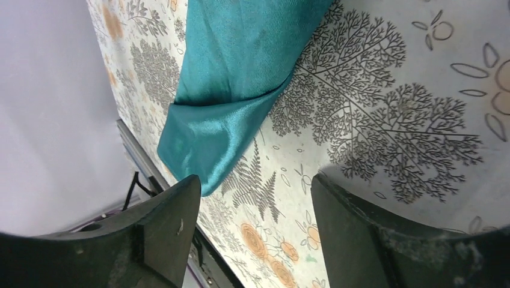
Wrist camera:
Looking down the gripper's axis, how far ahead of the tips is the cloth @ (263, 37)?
Approx. 2.9 cm
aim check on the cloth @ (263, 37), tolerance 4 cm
Nope
